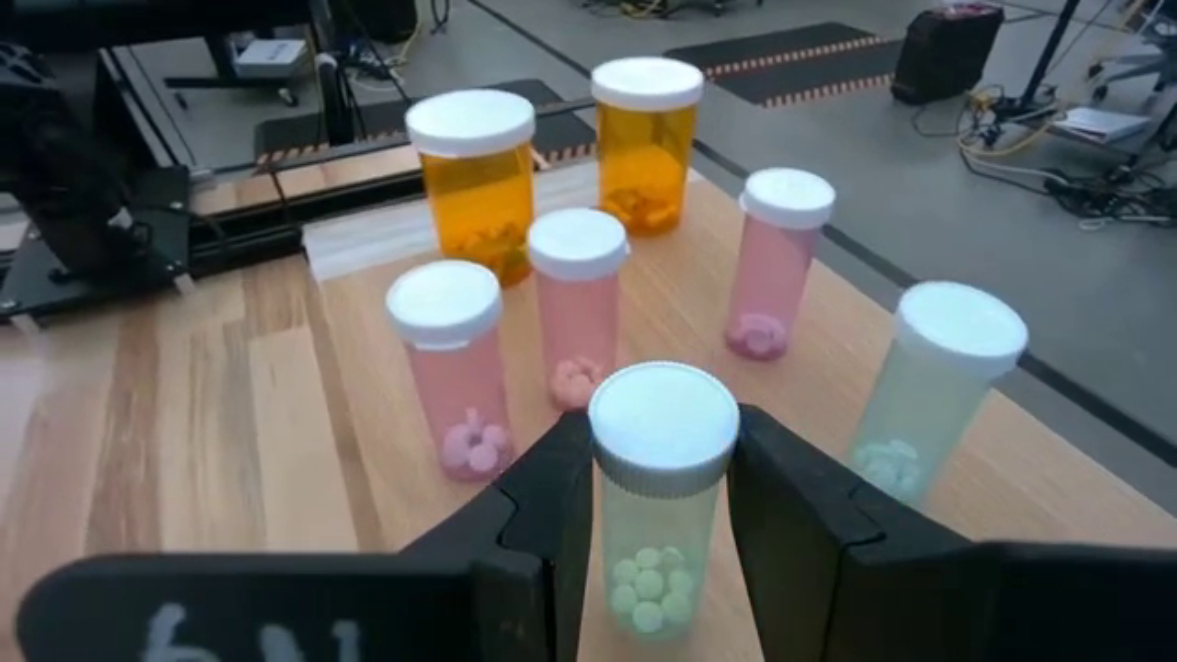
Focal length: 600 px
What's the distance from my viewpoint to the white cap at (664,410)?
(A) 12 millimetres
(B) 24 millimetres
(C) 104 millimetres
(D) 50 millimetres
C
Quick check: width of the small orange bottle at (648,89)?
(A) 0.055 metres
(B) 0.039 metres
B
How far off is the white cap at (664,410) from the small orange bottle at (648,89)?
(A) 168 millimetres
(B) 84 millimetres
A
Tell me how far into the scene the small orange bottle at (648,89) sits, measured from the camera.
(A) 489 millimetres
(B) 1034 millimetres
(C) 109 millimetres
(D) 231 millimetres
D
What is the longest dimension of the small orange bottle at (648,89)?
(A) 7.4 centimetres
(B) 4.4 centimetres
A
